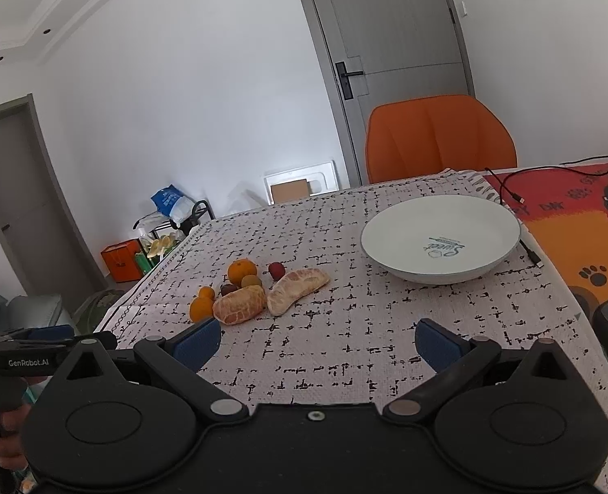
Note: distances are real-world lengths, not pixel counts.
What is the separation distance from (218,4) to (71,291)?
100.93 inches

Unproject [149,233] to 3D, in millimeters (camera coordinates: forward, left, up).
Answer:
(2157, 1200, 103)

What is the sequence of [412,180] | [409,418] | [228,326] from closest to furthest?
[409,418]
[228,326]
[412,180]

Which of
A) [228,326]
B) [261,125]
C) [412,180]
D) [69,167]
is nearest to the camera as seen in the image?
[228,326]

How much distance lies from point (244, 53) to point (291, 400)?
75.42 inches

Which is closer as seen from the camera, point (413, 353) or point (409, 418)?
point (409, 418)

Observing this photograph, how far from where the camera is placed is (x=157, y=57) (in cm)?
163.0

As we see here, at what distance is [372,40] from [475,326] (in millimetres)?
1747

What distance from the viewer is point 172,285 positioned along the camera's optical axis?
49.4cm

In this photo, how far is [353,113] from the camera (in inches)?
65.77

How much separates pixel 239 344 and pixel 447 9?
1978 mm

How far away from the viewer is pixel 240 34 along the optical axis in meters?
1.517

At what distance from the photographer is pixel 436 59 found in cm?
141.0

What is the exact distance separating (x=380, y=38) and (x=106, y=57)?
199.5 centimetres

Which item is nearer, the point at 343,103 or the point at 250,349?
the point at 250,349

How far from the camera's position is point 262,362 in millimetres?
293

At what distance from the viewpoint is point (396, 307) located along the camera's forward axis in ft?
1.020

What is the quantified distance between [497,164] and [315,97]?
1.233m

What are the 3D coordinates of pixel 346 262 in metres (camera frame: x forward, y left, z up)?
(0.415, -0.058, -0.021)

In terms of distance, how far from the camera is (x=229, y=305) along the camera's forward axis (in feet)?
1.180

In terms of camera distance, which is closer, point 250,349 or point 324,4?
point 250,349

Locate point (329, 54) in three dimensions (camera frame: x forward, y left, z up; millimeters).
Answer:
(1514, -137, 1118)

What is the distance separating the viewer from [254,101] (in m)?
1.731
